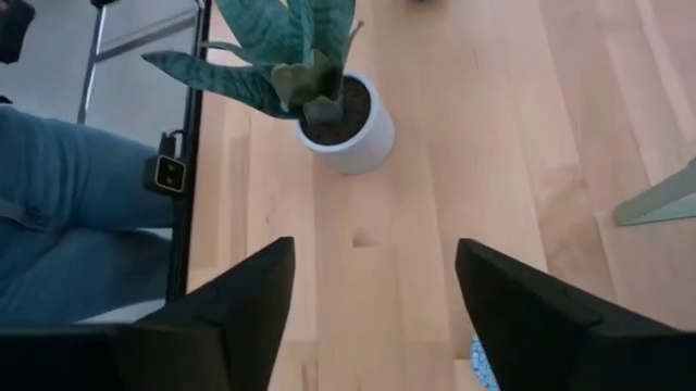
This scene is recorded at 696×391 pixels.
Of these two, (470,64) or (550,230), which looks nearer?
(550,230)

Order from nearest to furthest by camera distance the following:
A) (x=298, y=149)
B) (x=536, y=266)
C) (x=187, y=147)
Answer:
1. (x=536, y=266)
2. (x=298, y=149)
3. (x=187, y=147)

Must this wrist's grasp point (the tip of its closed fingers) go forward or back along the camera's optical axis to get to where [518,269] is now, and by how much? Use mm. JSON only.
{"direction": "back", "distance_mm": 27}

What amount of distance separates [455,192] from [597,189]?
0.13m

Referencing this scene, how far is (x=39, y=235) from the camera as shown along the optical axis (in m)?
0.62

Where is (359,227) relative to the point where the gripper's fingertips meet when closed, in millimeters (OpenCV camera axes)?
(4, 20, 289)

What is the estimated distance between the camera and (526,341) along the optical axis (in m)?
0.07

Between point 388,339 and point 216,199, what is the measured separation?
0.29 m

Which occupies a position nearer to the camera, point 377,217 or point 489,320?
point 489,320

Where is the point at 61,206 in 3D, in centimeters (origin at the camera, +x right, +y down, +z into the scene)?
(-51.8, 2.5, 63.7)

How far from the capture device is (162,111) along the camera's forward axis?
6.036 feet

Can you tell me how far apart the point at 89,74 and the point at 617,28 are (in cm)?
267.6

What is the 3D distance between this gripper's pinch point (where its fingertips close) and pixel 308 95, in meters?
0.19

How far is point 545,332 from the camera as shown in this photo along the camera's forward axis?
6.7 centimetres

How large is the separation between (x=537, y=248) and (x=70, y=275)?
775mm

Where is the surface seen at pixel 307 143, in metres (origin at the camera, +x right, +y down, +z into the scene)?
(-0.040, -0.050, 0.363)

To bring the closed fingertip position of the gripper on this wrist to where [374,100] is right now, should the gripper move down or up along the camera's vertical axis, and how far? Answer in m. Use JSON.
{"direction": "up", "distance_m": 0.110}

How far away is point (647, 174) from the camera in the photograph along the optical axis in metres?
0.32

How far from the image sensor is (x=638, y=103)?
1.088ft

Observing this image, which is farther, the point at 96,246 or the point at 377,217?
the point at 96,246

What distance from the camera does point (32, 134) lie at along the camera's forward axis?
2.026ft

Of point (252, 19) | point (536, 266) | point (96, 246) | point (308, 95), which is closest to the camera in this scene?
point (308, 95)

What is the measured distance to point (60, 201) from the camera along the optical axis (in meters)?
0.63

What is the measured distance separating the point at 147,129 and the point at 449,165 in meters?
1.89

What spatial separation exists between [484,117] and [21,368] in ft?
1.32

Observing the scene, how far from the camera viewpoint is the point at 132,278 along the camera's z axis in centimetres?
76.1

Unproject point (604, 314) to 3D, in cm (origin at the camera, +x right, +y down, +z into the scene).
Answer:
(4.6, 2.2, 6.3)
